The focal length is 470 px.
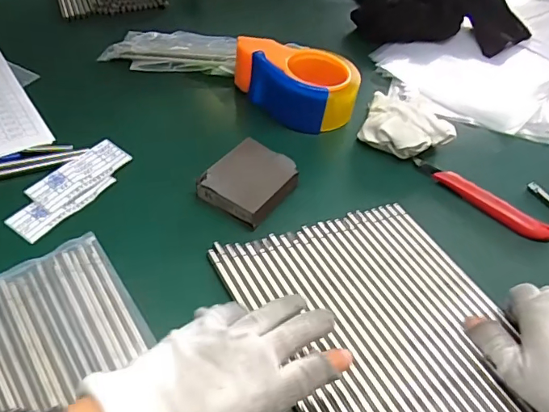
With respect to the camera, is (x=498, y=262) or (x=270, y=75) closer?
(x=498, y=262)

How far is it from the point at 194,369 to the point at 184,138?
0.310 metres

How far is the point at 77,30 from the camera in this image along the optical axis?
0.643m

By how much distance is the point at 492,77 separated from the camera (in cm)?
64.1

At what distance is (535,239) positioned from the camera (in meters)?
0.446

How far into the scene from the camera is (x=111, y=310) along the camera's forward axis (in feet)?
1.210

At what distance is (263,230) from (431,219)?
6.72 inches

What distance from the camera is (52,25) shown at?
645 millimetres

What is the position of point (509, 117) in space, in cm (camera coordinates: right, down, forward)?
(28.5, -10.7, 57.3)

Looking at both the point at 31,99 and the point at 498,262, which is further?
the point at 31,99

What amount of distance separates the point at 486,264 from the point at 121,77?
45.9 centimetres

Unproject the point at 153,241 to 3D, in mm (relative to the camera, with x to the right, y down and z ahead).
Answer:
(-107, 31, 420)

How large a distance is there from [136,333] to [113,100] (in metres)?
0.303

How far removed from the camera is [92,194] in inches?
17.91

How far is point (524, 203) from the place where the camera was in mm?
484

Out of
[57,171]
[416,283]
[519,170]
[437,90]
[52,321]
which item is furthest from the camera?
[437,90]

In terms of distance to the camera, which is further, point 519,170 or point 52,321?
point 519,170

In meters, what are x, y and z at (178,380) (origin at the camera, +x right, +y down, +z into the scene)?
(-0.051, 0.092, 0.250)

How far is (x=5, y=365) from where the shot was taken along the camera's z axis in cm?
33.7

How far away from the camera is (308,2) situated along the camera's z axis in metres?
0.809

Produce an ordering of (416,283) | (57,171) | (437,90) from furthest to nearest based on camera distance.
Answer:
(437,90) > (57,171) > (416,283)

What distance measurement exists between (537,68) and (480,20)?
10.7 centimetres

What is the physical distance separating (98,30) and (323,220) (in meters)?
0.431
